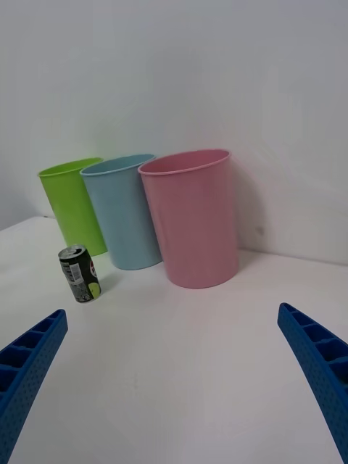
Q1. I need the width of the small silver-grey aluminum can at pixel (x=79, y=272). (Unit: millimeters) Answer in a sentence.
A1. Measured across, the small silver-grey aluminum can at pixel (x=79, y=272) comes to 54 millimeters.

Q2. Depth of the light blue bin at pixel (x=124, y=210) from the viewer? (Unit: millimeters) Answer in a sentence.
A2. The depth of the light blue bin at pixel (x=124, y=210) is 569 millimeters.

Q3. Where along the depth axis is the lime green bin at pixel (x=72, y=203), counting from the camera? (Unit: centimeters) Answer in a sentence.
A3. The lime green bin at pixel (x=72, y=203) appears at a camera distance of 66.9 centimeters.

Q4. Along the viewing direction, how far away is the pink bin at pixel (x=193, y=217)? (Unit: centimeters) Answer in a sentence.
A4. The pink bin at pixel (x=193, y=217) appears at a camera distance of 46.4 centimeters.

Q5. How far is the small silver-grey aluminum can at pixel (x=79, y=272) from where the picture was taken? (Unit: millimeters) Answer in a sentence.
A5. Seen from the camera, the small silver-grey aluminum can at pixel (x=79, y=272) lies at a depth of 523 millimeters.

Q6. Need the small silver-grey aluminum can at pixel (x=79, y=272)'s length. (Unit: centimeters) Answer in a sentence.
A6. At its longest, the small silver-grey aluminum can at pixel (x=79, y=272) measures roughly 11.1 centimeters.

